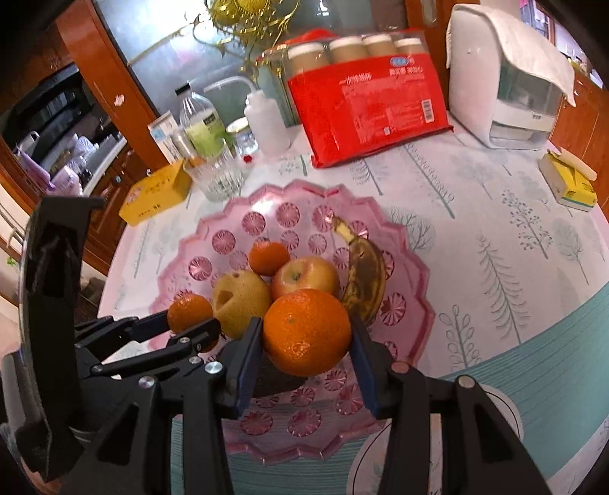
(1) Based on the image, is the orange fruit located at (x=307, y=327) less than 3cm across?
Solution: No
(2) Image-space vertical direction of the pink fruit tray located at (x=311, y=420) relative to the orange fruit located at (x=307, y=327): up or down?
Solution: Down
(3) From the camera's viewpoint, does the pink fruit tray located at (x=311, y=420) sit closer or farther than the orange fruit located at (x=307, y=327)?
Solution: Farther
